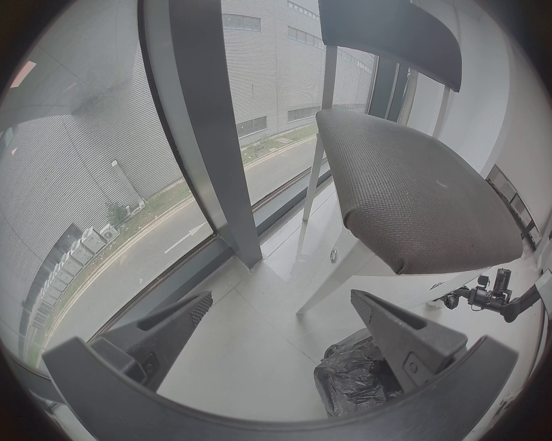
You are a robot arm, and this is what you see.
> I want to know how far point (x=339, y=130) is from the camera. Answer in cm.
Depth: 16.1 cm.
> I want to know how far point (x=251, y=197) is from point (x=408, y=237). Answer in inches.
Around 21.4 in.
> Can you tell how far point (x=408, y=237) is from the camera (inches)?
About 2.5 in from the camera.
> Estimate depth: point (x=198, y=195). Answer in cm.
I'd say 37.0 cm.
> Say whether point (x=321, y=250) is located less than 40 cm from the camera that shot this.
No.
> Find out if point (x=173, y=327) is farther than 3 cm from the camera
Yes.
